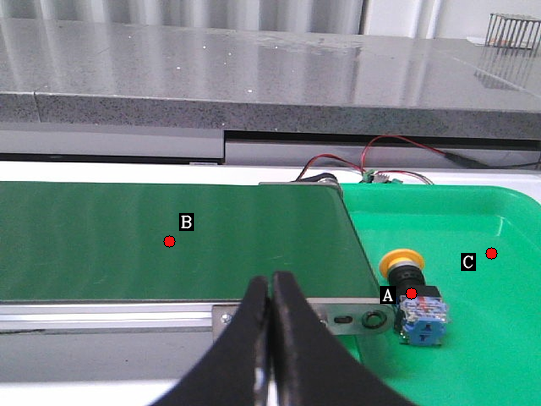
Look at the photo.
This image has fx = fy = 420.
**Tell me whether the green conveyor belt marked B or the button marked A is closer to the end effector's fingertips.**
The green conveyor belt.

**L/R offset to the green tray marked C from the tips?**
0.218 m right.

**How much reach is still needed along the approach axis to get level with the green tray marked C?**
About 0.275 m.

